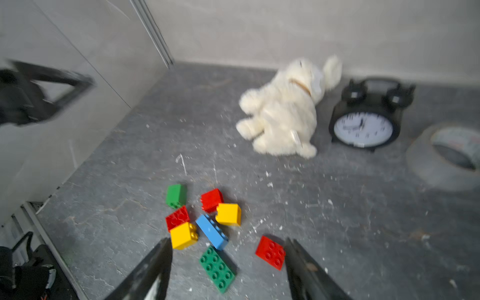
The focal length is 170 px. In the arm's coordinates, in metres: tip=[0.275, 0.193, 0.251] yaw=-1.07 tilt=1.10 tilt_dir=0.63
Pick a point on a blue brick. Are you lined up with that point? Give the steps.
Blue brick: at (219, 241)
Spot straight below the gripper: (265, 268)
Error right in the image ≈ -0.076 m
Error up in the image ≈ 0.037 m
Image right, in the arm's axes = (cos(yaw), sin(yaw)) = (cos(-1.07), sin(-1.07)) = (0.480, -0.877)
Image up, in the arm's axes = (-sin(yaw), cos(yaw)) = (0.877, 0.480)
Move = error right × image right + error up × image up = -0.076 × (0.480, -0.877) + 0.037 × (0.877, 0.480) = (-0.004, 0.084) m
New position = tip + move = (0.275, 0.193) + (-0.004, 0.084) = (0.271, 0.277) m
Length of the move = √((-0.004)² + 0.084²) = 0.084 m
Lined up (within 0.02 m)? 0.084 ≥ 0.02, so no
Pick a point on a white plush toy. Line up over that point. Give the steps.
White plush toy: at (280, 104)
Spot straight below the gripper: (265, 268)
Error right in the image ≈ 0.060 m
Error up in the image ≈ 0.226 m
Image right, in the arm's axes = (cos(yaw), sin(yaw)) = (cos(-1.07), sin(-1.07)) = (0.480, -0.877)
Image up, in the arm's axes = (-sin(yaw), cos(yaw)) = (0.877, 0.480)
Move = error right × image right + error up × image up = 0.060 × (0.480, -0.877) + 0.226 × (0.877, 0.480) = (0.227, 0.056) m
New position = tip + move = (0.275, 0.193) + (0.227, 0.056) = (0.502, 0.249) m
Length of the move = √(0.227² + 0.056²) = 0.234 m
Lined up before the move (within 0.02 m)? 0.234 ≥ 0.02, so no
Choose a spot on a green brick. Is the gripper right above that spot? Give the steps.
Green brick: at (220, 274)
Spot straight below the gripper: (265, 268)
Error right in the image ≈ -0.074 m
Error up in the image ≈ -0.008 m
Image right, in the arm's axes = (cos(yaw), sin(yaw)) = (cos(-1.07), sin(-1.07)) = (0.480, -0.877)
Image up, in the arm's axes = (-sin(yaw), cos(yaw)) = (0.877, 0.480)
Move = error right × image right + error up × image up = -0.074 × (0.480, -0.877) + (-0.008) × (0.877, 0.480) = (-0.043, 0.061) m
New position = tip + move = (0.275, 0.193) + (-0.043, 0.061) = (0.232, 0.254) m
Length of the move = √((-0.043)² + 0.061²) = 0.075 m
Lined up (within 0.02 m)? 0.075 ≥ 0.02, so no
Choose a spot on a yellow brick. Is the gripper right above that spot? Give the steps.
Yellow brick: at (184, 234)
Spot straight below the gripper: (265, 268)
Error right in the image ≈ -0.146 m
Error up in the image ≈ 0.048 m
Image right, in the arm's axes = (cos(yaw), sin(yaw)) = (cos(-1.07), sin(-1.07)) = (0.480, -0.877)
Image up, in the arm's axes = (-sin(yaw), cos(yaw)) = (0.877, 0.480)
Move = error right × image right + error up × image up = -0.146 × (0.480, -0.877) + 0.048 × (0.877, 0.480) = (-0.028, 0.151) m
New position = tip + move = (0.275, 0.193) + (-0.028, 0.151) = (0.247, 0.344) m
Length of the move = √((-0.028)² + 0.151²) = 0.154 m
Lined up (within 0.02 m)? 0.154 ≥ 0.02, so no
